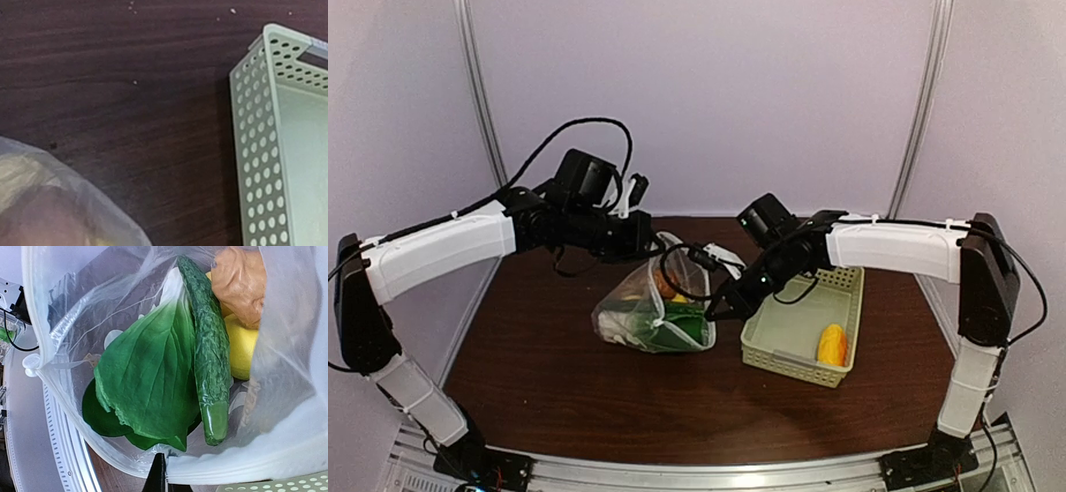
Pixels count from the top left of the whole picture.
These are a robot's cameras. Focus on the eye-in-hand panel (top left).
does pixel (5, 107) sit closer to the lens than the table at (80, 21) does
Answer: yep
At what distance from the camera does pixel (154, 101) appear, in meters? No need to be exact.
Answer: roughly 0.38 m
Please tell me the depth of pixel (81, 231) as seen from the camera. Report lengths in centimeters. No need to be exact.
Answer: roughly 22 cm
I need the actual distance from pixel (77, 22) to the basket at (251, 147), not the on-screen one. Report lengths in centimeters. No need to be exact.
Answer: roughly 21 cm
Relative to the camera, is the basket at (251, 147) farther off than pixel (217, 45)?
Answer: nope
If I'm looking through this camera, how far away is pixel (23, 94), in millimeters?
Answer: roughly 329 mm
